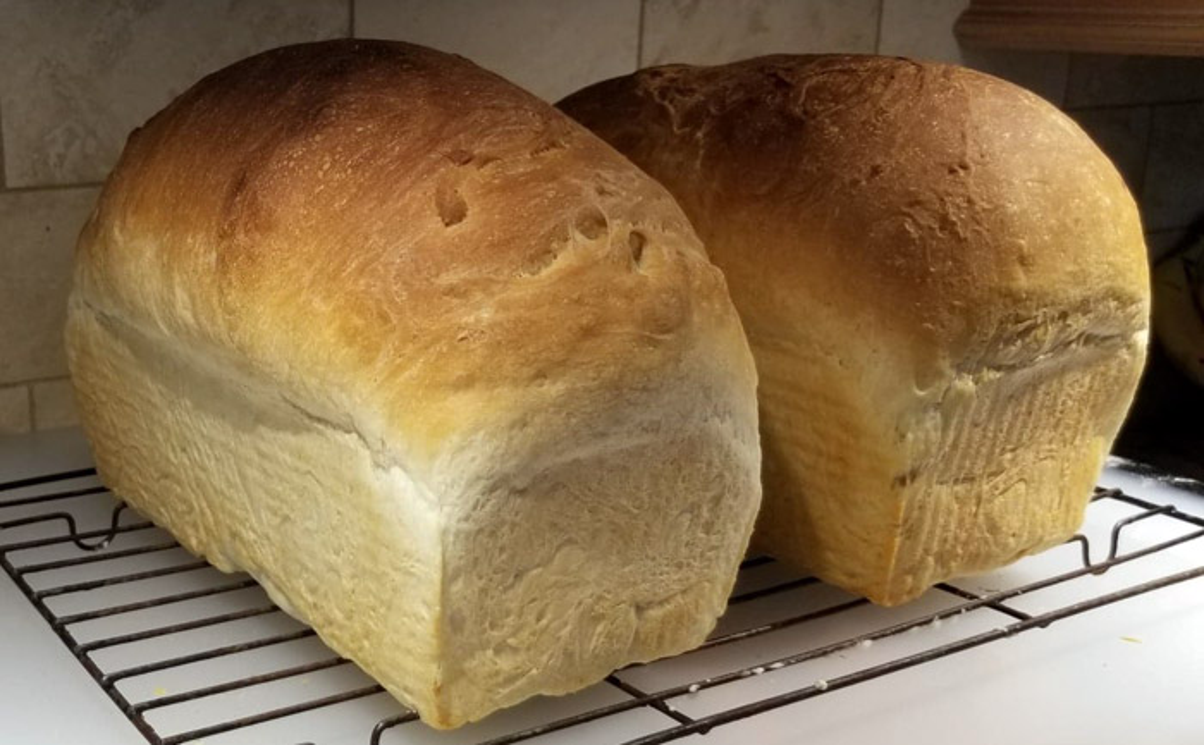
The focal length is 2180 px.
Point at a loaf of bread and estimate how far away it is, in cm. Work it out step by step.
Position in the image: (418, 372)
Edges: (129, 140), (718, 609)
Apparent span = sqrt((718 - 129)**2 + (609 - 140)**2) = 753 px
Actual span ~ 21.0 cm
Depth = focal length * actual span / apparent span = 2180 * 21.0 / 753 = 60.8 cm
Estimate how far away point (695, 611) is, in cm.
62.7
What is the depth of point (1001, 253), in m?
0.644
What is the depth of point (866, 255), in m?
0.645
